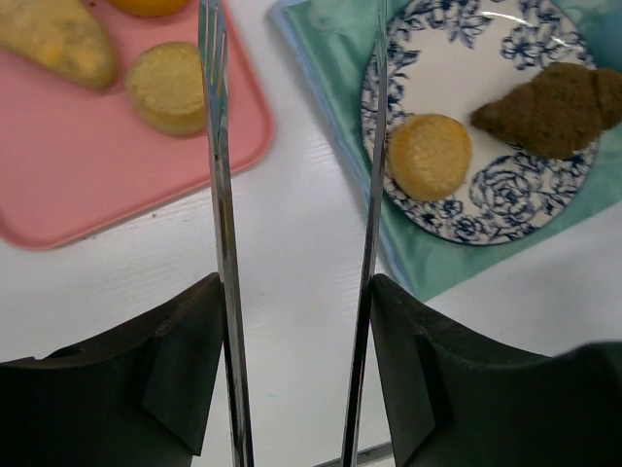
(1) How far apart, point to point, are the spot at <92, 26> and the spot at <296, 443>? Report lengths in centimeters. Roughly is fine. Answer in a sentence.
Solution: Measured in 3D, the distance from the spot at <92, 26> to the spot at <296, 443> is 35cm.
(2) what is distance of the spot at <267, 198> to the camera
Report lengths in centimeters. Roughly is fine. Answer in a sentence.
Solution: The spot at <267, 198> appears at a camera distance of 31cm.
(3) The spot at <151, 442> is how far from the camera? Report lengths in centimeters. Roughly is fine. Answer in a sentence.
Solution: The spot at <151, 442> has a depth from the camera of 8cm.
(4) Which has more distance from the camera: the spot at <604, 269> or the spot at <373, 17>? Answer in a sentence.
Solution: Checking the spot at <373, 17> against the spot at <604, 269>, the farther from the camera turns out to be the spot at <604, 269>.
(5) Where along the depth axis is the spot at <296, 443>, counting from the camera? Report lengths in centimeters. Roughly is fine. Answer in a sentence.
Solution: Seen from the camera, the spot at <296, 443> lies at a depth of 33cm.
(6) camera to the spot at <336, 401> distance pls
Report lengths in centimeters. Roughly is fine. Answer in a sentence.
Solution: Looking through the camera, the spot at <336, 401> is about 33cm away.
(7) does the spot at <92, 26> exceed 10cm in distance from the camera
Solution: Yes
